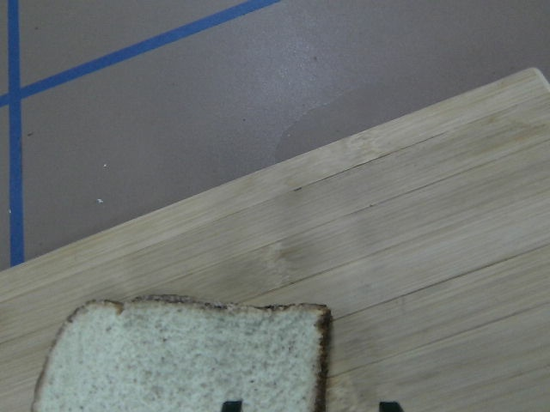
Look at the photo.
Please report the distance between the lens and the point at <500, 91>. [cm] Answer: I'd say 20.5 centimetres.
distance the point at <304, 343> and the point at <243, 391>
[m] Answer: Straight line: 0.034 metres.
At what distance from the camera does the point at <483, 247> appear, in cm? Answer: Around 18.5 centimetres.
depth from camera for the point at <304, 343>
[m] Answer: 0.174 metres or so.
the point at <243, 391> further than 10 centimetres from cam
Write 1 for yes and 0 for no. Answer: 1
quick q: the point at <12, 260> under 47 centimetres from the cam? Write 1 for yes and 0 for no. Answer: 1
